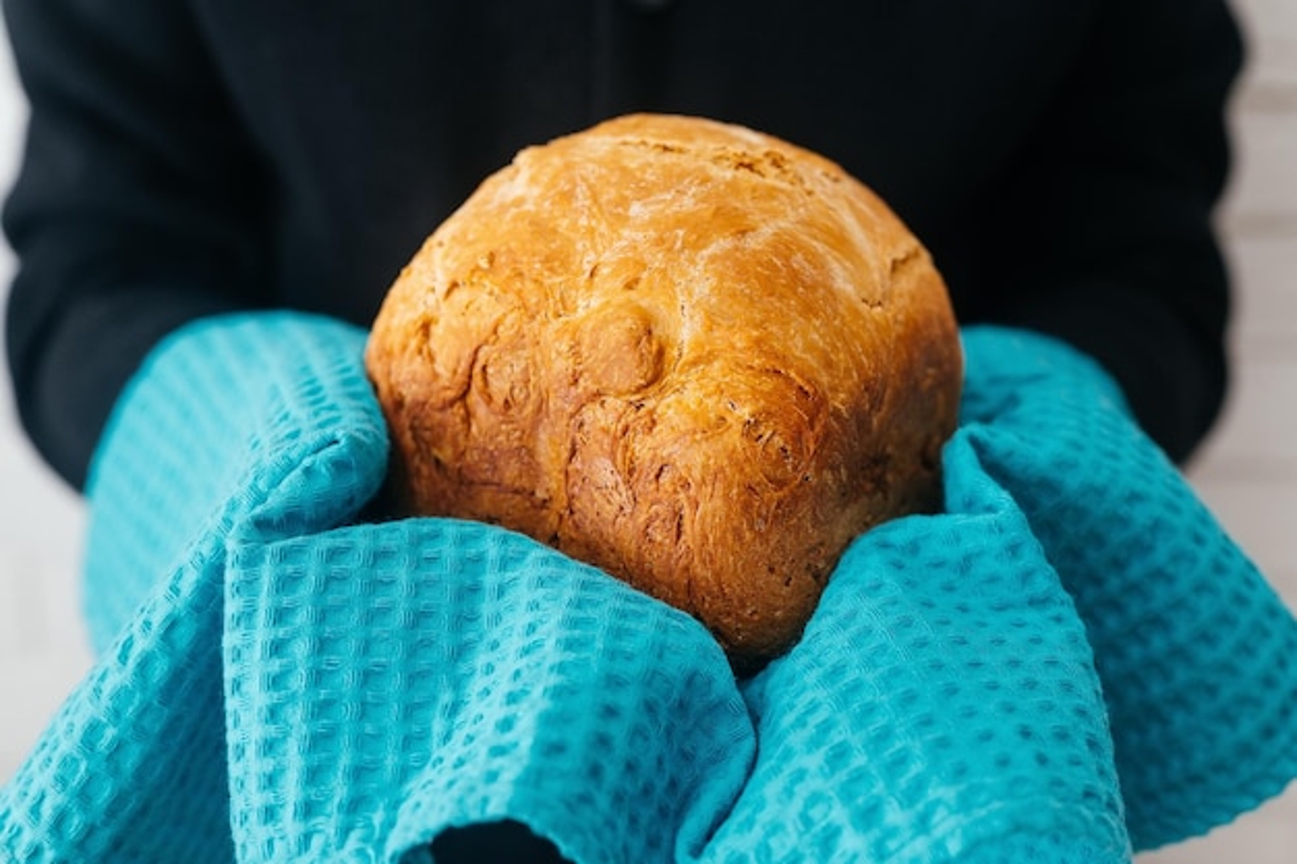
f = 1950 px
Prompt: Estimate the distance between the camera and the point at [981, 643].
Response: about 0.521 metres

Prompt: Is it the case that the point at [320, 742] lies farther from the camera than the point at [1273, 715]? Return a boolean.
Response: false

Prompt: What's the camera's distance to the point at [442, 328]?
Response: about 0.580 metres

